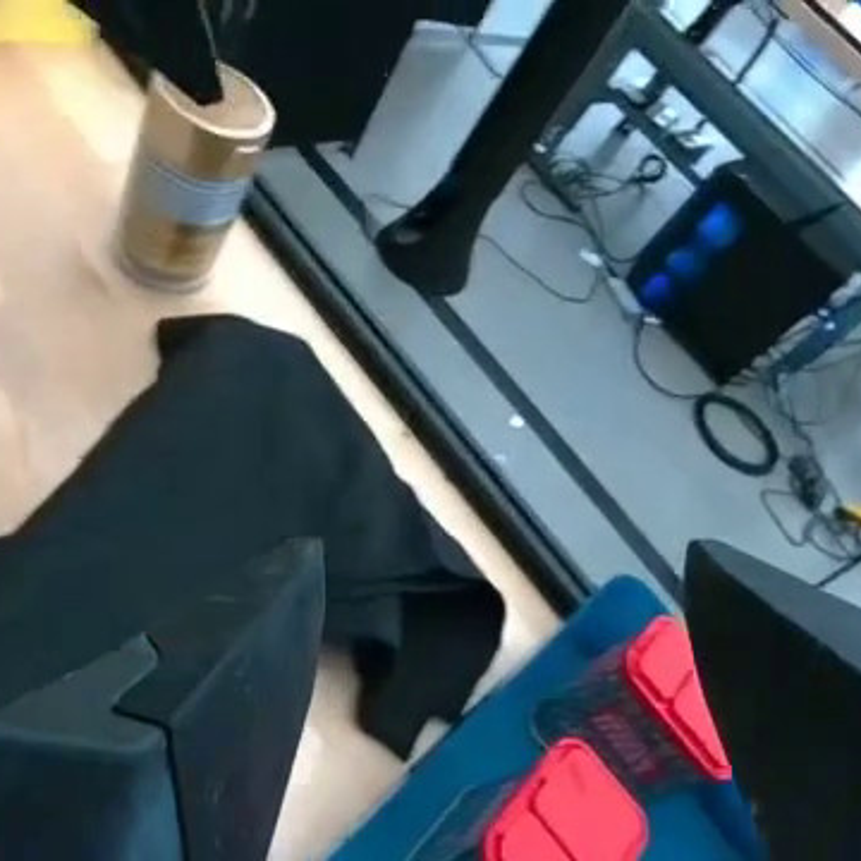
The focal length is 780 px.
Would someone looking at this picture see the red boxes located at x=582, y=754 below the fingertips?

yes

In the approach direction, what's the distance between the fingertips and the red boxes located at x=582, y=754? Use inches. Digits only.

5.5

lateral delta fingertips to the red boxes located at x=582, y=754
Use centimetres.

right: 4.7

